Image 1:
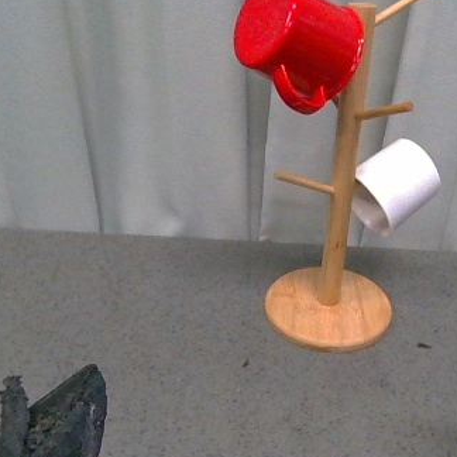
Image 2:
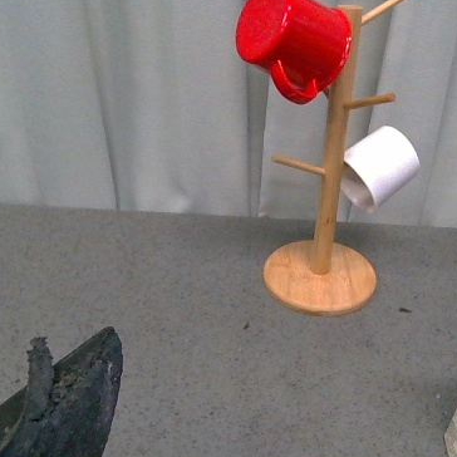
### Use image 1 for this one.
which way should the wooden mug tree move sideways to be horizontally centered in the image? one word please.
Left.

